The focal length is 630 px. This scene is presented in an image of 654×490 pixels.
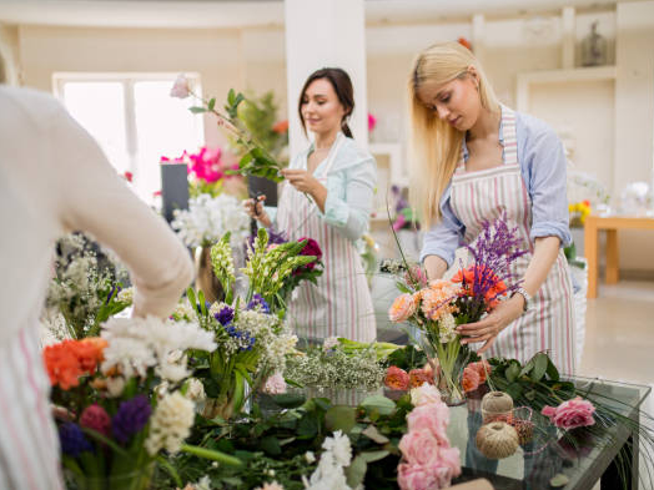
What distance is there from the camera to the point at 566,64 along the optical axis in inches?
283

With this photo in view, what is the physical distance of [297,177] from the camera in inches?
86.1

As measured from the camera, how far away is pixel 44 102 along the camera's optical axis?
74 cm

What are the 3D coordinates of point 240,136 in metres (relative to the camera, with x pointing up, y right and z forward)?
(0.33, -0.26, 1.90)

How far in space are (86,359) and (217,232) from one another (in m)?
1.60

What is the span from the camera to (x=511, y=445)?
1147mm

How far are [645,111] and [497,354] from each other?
19.8 feet

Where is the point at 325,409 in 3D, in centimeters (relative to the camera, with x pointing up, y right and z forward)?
(-31, 0, 118)

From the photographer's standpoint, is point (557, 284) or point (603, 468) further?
point (557, 284)

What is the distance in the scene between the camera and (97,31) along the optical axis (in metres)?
7.81

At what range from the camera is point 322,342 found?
77.5 inches

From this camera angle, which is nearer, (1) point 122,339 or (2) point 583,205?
(1) point 122,339

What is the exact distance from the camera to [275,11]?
691 cm

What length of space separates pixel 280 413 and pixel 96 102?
25.5 feet

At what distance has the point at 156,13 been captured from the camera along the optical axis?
6.85m

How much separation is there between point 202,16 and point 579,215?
4.65 metres

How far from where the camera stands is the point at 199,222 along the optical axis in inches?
96.9

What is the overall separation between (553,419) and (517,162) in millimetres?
907

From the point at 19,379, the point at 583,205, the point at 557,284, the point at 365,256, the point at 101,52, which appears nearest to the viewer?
the point at 19,379

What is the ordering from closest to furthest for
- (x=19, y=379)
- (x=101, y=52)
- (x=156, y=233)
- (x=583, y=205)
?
(x=19, y=379) → (x=156, y=233) → (x=583, y=205) → (x=101, y=52)

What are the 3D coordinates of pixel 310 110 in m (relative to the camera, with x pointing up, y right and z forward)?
(0.54, -0.07, 2.52)

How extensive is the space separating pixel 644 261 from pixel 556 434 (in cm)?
678

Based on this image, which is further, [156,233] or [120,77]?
[120,77]
